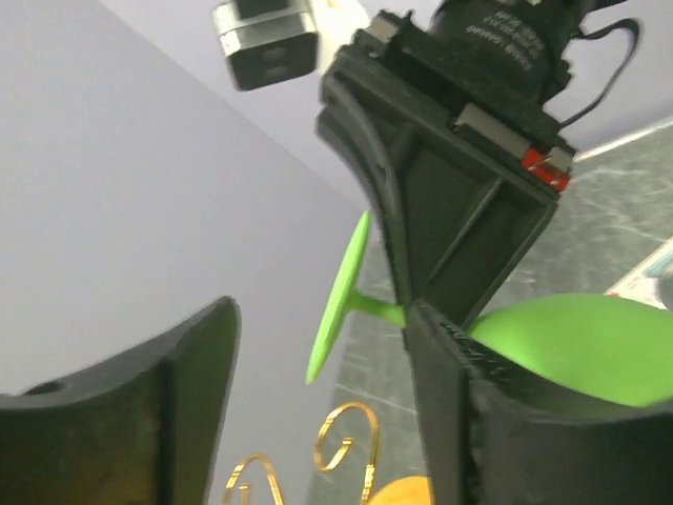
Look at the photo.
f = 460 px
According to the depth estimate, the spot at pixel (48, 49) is 676 mm from the camera.
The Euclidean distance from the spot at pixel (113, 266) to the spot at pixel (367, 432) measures 463 mm.
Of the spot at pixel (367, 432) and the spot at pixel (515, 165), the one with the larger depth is the spot at pixel (367, 432).
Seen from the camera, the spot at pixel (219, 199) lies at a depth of 797 mm.
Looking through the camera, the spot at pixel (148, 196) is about 716 mm away.
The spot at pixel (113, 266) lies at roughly 654 mm from the camera.
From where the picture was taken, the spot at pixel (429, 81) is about 166 mm away.
